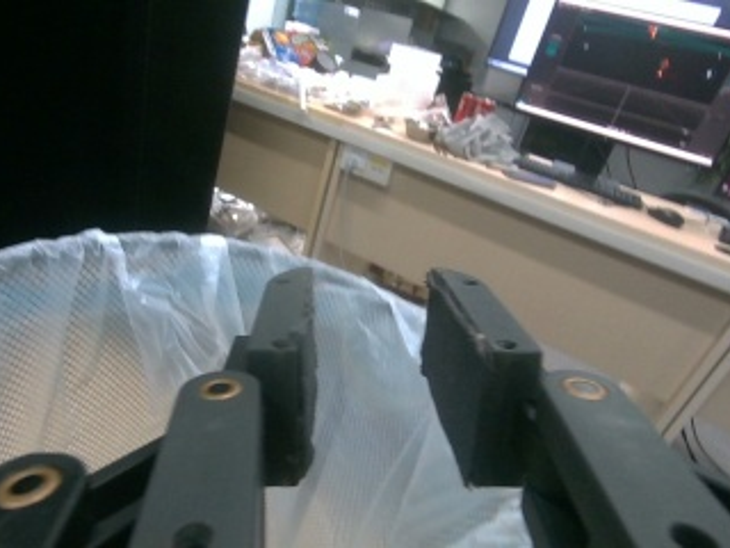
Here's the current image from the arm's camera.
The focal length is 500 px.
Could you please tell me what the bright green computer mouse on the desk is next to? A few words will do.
The mouse is black, beside the keyboard.

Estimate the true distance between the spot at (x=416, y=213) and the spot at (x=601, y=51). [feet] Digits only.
2.3

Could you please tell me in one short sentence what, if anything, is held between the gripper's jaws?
The gripper's jaws are open and hold nothing.

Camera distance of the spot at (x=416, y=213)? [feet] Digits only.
4.8

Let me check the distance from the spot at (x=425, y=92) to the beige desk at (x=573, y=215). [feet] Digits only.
2.0

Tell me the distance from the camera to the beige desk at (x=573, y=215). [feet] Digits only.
4.2

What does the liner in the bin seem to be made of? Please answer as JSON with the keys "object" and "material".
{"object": "bin liner", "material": "thin translucent plastic"}

